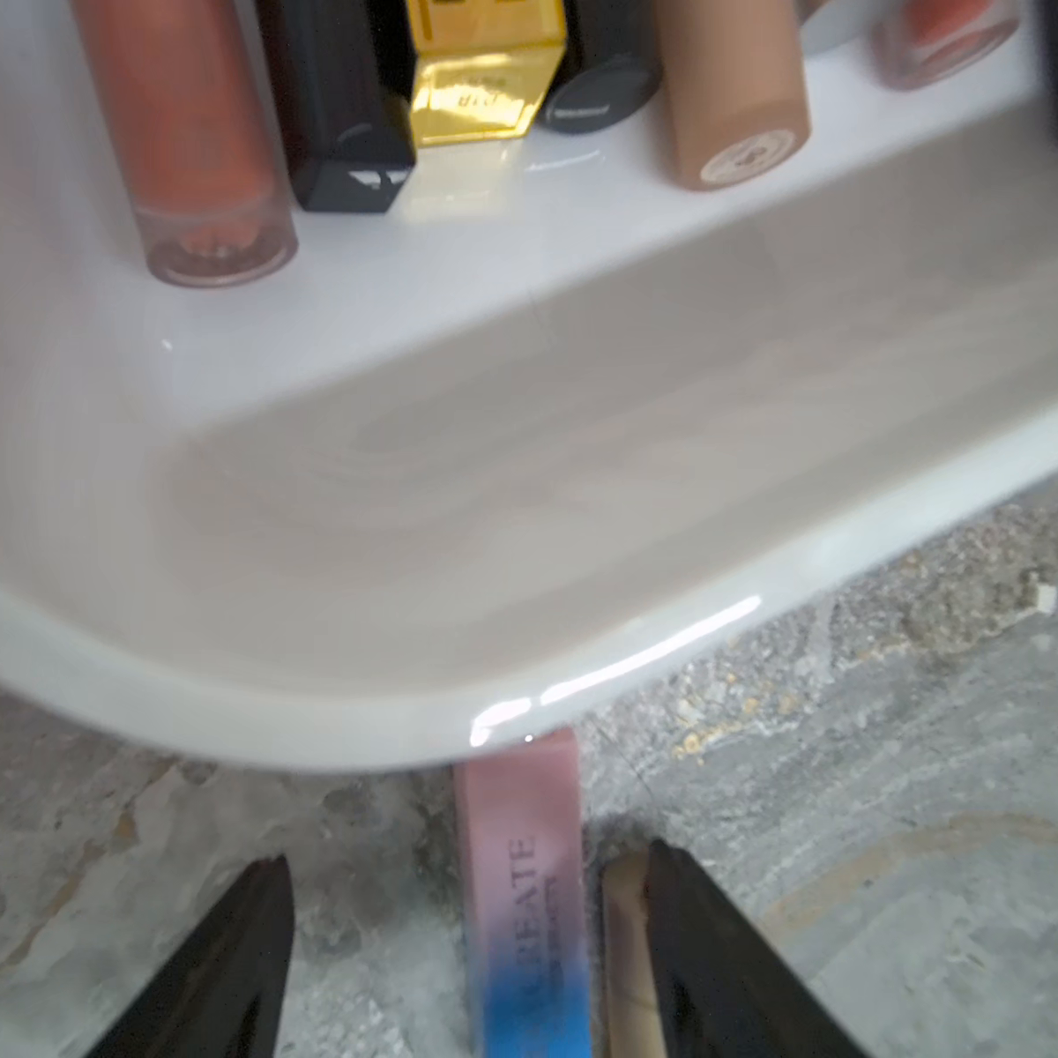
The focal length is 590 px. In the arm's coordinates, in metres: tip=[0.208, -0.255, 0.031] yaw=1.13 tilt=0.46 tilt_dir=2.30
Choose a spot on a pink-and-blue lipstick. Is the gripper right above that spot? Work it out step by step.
Pink-and-blue lipstick: pixel (519, 880)
Spot straight below the gripper: (466, 871)
Error right in the image ≈ 0.008 m
Error up in the image ≈ -0.002 m
Image right, in the arm's axes = (cos(yaw), sin(yaw)) = (cos(1.13), sin(1.13)) = (0.427, 0.904)
Image up, in the arm's axes = (-sin(yaw), cos(yaw)) = (-0.904, 0.427)
Move = error right × image right + error up × image up = 0.008 × (0.427, 0.904) + (-0.002) × (-0.904, 0.427) = (0.005, 0.006) m
Target = tip + move = (0.208, -0.255) + (0.005, 0.006) = (0.213, -0.249) m
Length of the move = √(0.005² + 0.006²) = 0.008 m
Lined up (within 0.02 m)? 0.008 < 0.02, so yes
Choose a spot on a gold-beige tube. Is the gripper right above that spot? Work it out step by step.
Gold-beige tube: pixel (622, 924)
Spot straight below the gripper: (466, 871)
Error right in the image ≈ 0.031 m
Error up in the image ≈ -0.016 m
Image right, in the arm's axes = (cos(yaw), sin(yaw)) = (cos(1.13), sin(1.13)) = (0.427, 0.904)
Image up, in the arm's axes = (-sin(yaw), cos(yaw)) = (-0.904, 0.427)
Move = error right × image right + error up × image up = 0.031 × (0.427, 0.904) + (-0.016) × (-0.904, 0.427) = (0.028, 0.021) m
Target = tip + move = (0.208, -0.255) + (0.028, 0.021) = (0.236, -0.234) m
Length of the move = √(0.028² + 0.021²) = 0.035 m
Lined up (within 0.02 m)? 0.035 ≥ 0.02, so no
